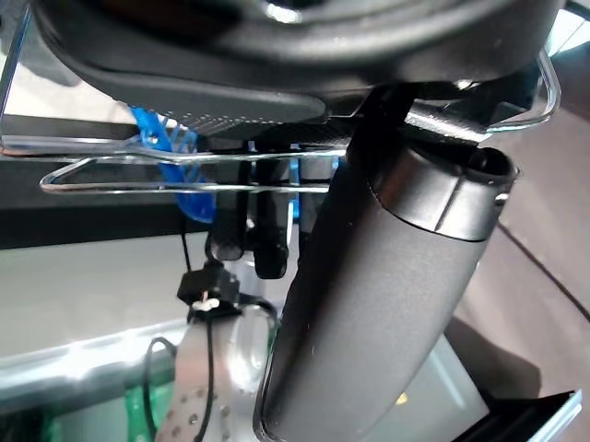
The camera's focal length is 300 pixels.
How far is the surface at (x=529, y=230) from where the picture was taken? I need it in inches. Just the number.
37.0
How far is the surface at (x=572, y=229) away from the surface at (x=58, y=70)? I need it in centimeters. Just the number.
134.3
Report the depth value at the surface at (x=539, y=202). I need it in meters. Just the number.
0.912
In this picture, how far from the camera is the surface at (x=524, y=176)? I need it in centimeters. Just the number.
94.1
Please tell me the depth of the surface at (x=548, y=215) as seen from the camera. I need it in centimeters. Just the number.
89.9
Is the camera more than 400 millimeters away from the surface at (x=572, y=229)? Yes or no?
Yes.
